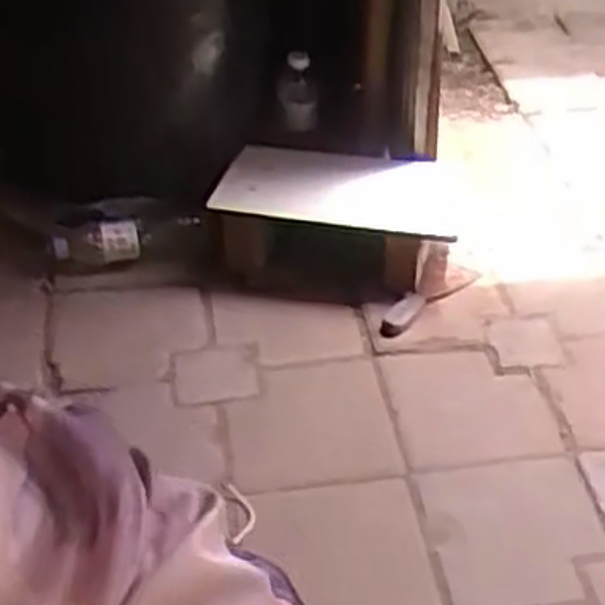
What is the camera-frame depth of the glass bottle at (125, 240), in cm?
135.1
